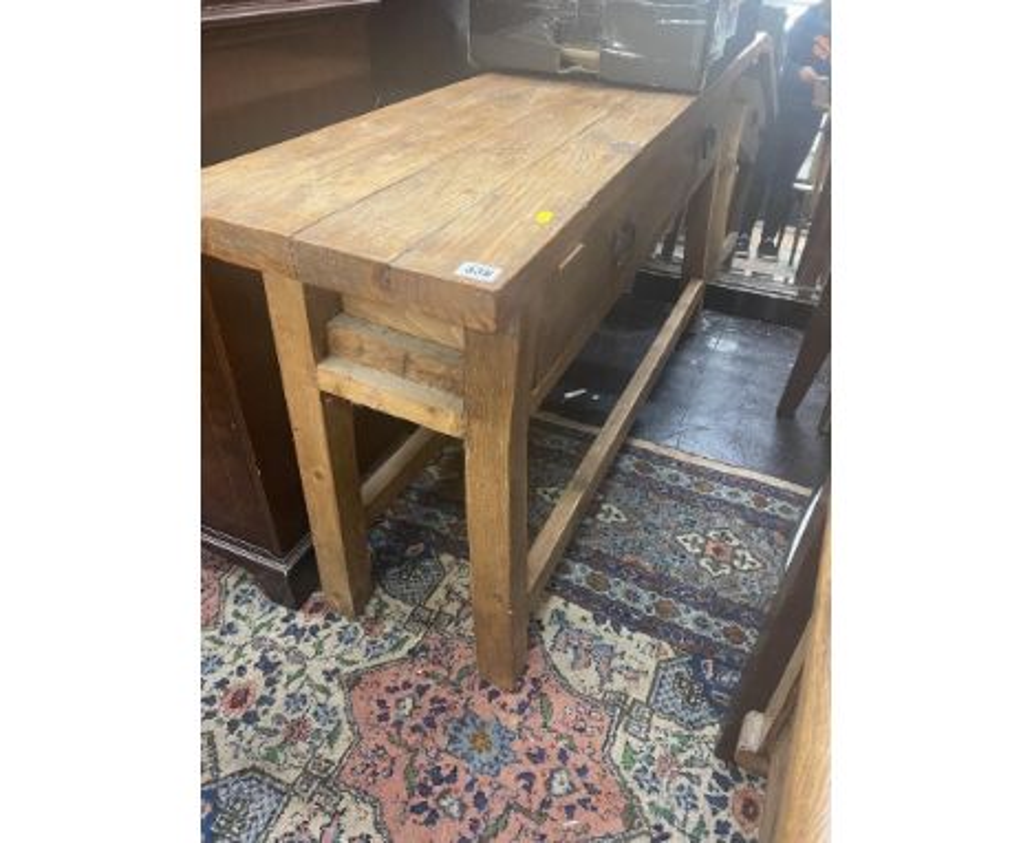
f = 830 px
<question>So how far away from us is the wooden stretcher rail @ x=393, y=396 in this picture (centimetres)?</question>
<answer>161.3</answer>
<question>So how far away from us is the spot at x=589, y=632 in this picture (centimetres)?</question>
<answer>214.9</answer>
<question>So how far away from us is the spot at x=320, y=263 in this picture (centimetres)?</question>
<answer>135.6</answer>
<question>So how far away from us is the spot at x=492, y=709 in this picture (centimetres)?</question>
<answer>195.8</answer>
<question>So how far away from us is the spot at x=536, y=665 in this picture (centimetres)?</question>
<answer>206.3</answer>
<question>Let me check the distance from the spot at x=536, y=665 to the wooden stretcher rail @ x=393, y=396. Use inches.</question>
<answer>33.3</answer>
